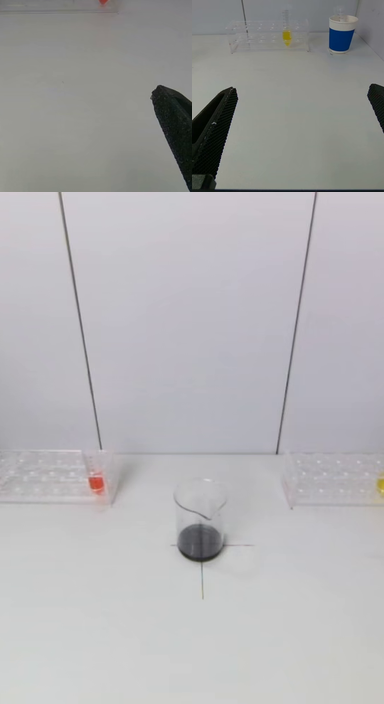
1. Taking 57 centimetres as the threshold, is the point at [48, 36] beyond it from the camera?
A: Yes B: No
B
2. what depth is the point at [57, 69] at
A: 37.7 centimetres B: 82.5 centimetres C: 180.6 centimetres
A
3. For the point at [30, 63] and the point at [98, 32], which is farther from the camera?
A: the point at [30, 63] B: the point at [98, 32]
B
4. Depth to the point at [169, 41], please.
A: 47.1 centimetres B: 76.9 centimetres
A
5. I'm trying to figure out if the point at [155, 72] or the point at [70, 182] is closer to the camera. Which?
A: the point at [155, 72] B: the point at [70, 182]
B
